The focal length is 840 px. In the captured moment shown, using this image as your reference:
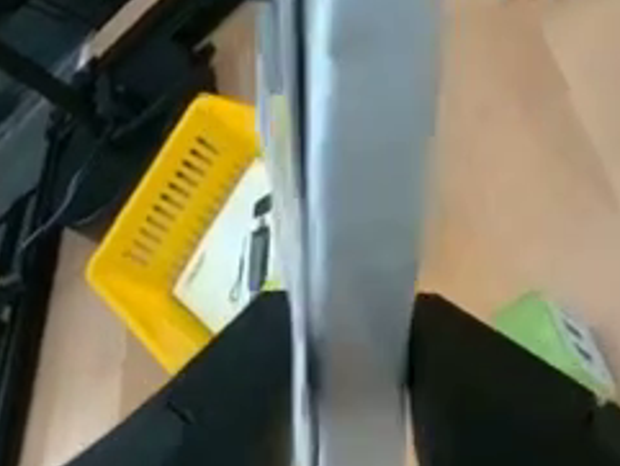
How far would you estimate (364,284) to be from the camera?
8.5cm

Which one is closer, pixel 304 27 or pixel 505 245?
pixel 304 27

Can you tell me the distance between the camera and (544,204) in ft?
1.030

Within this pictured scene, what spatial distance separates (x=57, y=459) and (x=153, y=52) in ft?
0.949

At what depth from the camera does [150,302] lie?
0.418 meters

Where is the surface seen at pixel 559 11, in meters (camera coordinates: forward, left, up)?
(0.358, -0.106, 0.095)

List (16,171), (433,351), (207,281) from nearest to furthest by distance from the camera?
(433,351), (207,281), (16,171)

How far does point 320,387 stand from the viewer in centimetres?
9.1

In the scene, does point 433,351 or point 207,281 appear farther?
point 207,281

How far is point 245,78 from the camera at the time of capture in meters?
0.537

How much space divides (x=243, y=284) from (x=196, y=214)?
67 mm

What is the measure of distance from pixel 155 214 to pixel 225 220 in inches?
1.50

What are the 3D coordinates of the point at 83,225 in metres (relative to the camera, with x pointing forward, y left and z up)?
(0.559, 0.155, 0.005)

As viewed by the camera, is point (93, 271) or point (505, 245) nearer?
point (505, 245)

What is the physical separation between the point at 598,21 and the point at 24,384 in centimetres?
41.3

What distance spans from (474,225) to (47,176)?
428mm

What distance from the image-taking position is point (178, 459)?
6.5cm

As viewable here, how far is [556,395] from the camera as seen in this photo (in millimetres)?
79

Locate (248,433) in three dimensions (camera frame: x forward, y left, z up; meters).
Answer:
(0.069, 0.005, -0.017)

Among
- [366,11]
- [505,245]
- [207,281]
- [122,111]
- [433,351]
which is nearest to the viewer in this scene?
[366,11]

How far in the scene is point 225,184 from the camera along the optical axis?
1.459 feet

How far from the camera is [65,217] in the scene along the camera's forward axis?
56.9cm

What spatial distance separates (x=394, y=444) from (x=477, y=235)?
24.0 cm
